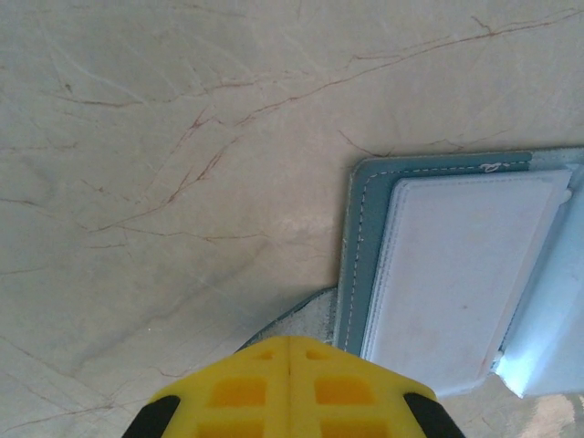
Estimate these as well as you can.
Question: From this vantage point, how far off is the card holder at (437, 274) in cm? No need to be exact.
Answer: 11 cm or so.

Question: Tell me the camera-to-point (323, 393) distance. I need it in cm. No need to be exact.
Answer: The camera is 7 cm from point (323, 393).

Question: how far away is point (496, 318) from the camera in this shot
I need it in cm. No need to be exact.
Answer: 13 cm.

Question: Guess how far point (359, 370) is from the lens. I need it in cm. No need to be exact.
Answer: Point (359, 370) sits about 7 cm away.

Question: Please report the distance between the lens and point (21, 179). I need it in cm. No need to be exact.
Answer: I'd estimate 7 cm.

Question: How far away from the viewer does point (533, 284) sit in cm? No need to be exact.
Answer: It's 12 cm away.

